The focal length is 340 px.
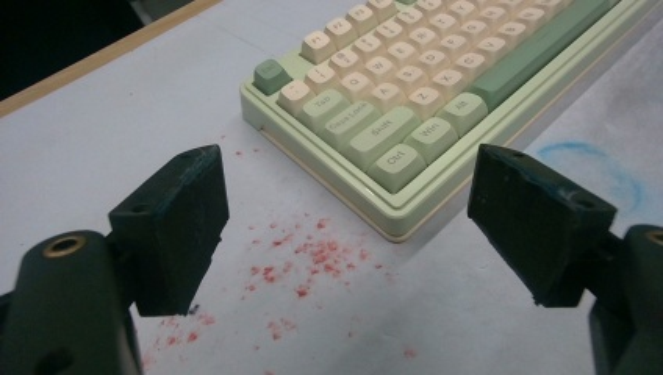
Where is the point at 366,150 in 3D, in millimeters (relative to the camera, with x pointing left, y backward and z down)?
(-16, -160, -18)

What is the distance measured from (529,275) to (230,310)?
126 mm

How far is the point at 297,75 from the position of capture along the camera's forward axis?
0.21 metres

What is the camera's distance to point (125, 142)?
0.25 metres

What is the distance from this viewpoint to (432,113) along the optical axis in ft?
0.57

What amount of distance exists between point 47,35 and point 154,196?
176.2 cm

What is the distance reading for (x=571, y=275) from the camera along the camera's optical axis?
73mm

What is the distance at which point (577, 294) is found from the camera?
0.244ft

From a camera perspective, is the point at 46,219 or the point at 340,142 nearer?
the point at 340,142

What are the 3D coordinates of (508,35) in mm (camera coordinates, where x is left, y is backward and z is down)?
(-102, -194, -90)

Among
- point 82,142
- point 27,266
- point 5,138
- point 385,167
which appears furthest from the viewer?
point 5,138

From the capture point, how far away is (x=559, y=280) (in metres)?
0.07

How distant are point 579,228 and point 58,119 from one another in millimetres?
373

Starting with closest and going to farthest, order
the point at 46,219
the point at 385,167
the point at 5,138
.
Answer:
the point at 385,167 < the point at 46,219 < the point at 5,138

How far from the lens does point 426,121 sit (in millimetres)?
167

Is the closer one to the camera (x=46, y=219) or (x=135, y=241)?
(x=135, y=241)

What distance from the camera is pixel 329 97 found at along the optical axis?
0.614 ft

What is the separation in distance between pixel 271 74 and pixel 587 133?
0.588 feet

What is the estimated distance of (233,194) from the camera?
200mm

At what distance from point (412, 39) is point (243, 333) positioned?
19.0 centimetres

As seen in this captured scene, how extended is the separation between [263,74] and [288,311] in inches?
5.35

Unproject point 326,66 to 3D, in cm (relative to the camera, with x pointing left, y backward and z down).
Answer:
(0.4, -20.1, -7.3)
